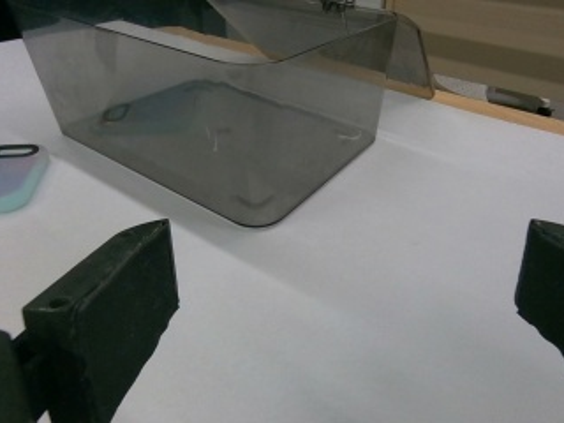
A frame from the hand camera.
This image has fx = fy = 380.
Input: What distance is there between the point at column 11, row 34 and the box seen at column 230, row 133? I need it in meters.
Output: About 1.308 meters.
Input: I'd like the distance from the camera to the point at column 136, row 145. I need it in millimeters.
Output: Approximately 260 millimeters.
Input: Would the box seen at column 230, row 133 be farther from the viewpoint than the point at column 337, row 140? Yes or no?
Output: No
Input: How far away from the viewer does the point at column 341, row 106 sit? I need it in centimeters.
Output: Its depth is about 24.1 centimeters.
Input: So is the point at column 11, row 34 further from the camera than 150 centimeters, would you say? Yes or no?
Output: No
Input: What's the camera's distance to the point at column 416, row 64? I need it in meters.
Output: About 0.342 meters.
